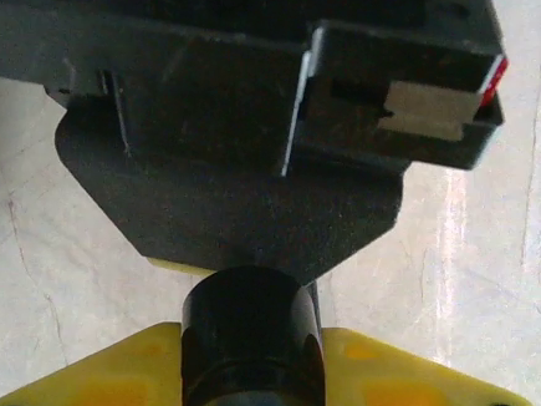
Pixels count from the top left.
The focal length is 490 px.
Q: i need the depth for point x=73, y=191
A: 16.6 cm from the camera.
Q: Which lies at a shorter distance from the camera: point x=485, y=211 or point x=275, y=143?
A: Point x=275, y=143, it seems.
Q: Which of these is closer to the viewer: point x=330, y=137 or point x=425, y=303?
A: Going with point x=330, y=137.
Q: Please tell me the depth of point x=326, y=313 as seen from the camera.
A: It's 18.3 cm away.
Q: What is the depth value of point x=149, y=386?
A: Close to 7.0 cm.
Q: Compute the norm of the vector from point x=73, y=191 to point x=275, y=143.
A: ~13.3 cm
